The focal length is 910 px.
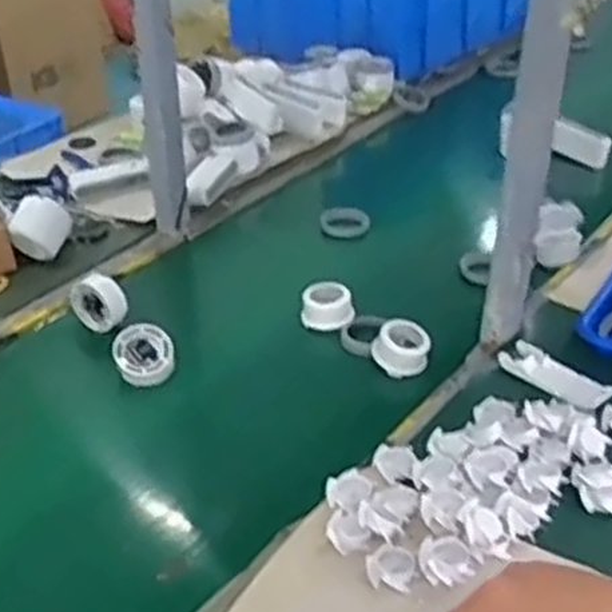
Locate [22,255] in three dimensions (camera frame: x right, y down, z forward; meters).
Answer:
(-0.317, -0.052, 1.039)

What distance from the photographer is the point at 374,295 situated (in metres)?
1.446

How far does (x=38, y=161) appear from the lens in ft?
4.197

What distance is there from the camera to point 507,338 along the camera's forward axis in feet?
2.895

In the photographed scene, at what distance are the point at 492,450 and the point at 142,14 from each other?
1.933 ft

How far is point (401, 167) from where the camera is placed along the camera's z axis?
1533 millimetres

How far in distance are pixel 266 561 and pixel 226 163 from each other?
64.6 centimetres

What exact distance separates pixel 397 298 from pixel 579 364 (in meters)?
0.609

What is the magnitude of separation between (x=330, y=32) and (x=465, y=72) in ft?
0.782

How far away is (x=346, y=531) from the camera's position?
0.662 meters

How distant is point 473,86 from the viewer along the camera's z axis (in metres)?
1.633

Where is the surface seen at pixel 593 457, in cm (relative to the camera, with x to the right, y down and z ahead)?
(23.8, 12.6, 74.1)

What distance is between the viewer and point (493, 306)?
2.858 ft

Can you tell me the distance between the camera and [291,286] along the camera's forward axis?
4.250ft

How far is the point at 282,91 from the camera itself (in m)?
1.316

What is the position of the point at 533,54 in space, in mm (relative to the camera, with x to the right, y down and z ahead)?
(181, -194, 767)
